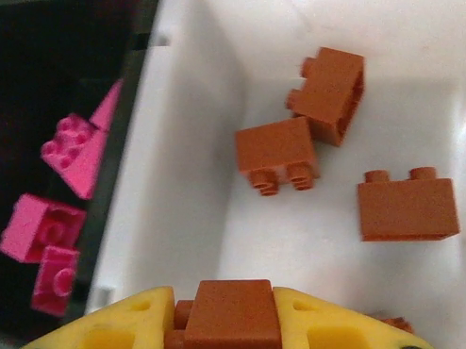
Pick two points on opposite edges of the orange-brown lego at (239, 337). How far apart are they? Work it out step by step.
Real span ~ 1.8 cm
Edge pixels: (183, 337), (280, 337)
Span in the image = 280 - 183 = 97 px
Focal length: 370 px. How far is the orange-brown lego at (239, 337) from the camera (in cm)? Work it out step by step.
Depth = focal length * real span / span in the image = 370 * 1.8 / 97 = 6.9 cm
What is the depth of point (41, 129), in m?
0.222
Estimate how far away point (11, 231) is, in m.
0.193
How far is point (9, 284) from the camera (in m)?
0.210
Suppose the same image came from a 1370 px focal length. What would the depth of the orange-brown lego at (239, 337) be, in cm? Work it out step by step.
Depth = focal length * real span / span in the image = 1370 * 1.8 / 97 = 25.4 cm
